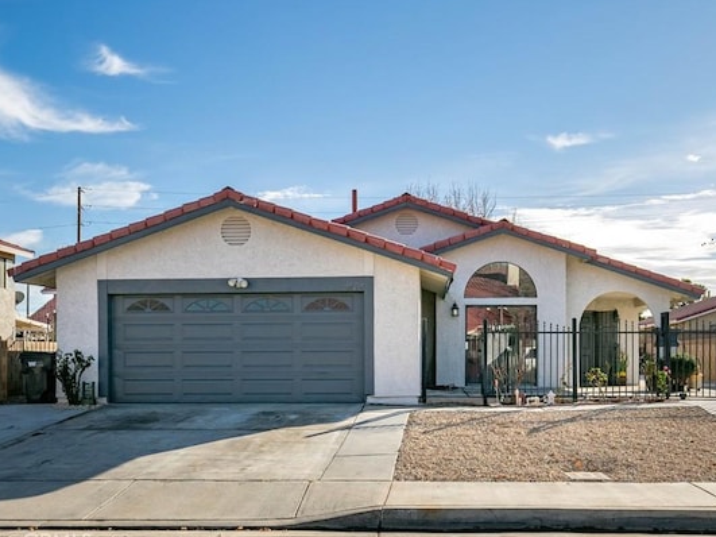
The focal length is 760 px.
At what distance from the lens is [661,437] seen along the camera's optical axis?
11.6 metres

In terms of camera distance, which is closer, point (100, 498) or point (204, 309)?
point (100, 498)

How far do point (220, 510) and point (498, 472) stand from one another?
139 inches

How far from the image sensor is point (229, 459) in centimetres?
1066

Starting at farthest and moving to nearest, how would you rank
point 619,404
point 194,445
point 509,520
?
point 619,404, point 194,445, point 509,520

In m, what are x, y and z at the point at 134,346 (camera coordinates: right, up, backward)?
(-4.57, -1.58, -15.61)

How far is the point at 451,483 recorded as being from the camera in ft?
30.3

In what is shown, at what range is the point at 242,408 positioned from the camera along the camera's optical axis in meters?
14.7

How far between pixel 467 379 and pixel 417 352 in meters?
4.84

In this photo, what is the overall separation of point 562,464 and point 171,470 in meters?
5.20

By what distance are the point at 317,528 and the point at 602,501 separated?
3127 mm

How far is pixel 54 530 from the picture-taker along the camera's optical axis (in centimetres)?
798

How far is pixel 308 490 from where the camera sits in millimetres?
9111

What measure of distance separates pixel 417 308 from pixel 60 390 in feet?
24.5

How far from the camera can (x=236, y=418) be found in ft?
44.5

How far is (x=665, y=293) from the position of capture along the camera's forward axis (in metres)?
19.7

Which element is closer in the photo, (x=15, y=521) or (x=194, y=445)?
(x=15, y=521)

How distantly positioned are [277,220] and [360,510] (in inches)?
312

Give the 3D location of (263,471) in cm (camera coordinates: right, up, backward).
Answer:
(-124, -266, -1002)

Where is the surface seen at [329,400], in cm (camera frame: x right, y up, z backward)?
(-57, -263, -1526)

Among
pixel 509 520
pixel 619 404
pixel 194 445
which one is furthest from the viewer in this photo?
pixel 619 404

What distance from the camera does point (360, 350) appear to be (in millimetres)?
15202

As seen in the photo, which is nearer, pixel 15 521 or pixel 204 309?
pixel 15 521
